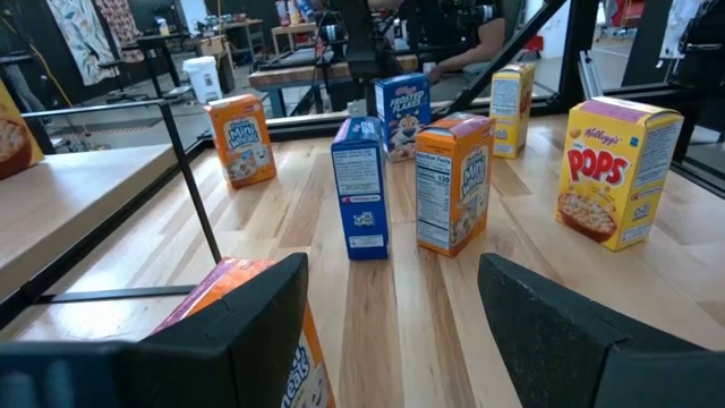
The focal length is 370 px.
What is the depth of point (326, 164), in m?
0.611
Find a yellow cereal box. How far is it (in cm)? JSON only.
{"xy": [623, 132], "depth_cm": 30.0}
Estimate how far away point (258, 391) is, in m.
0.070
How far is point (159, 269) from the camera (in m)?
0.396
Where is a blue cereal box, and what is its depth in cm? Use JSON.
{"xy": [358, 163], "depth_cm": 31.9}
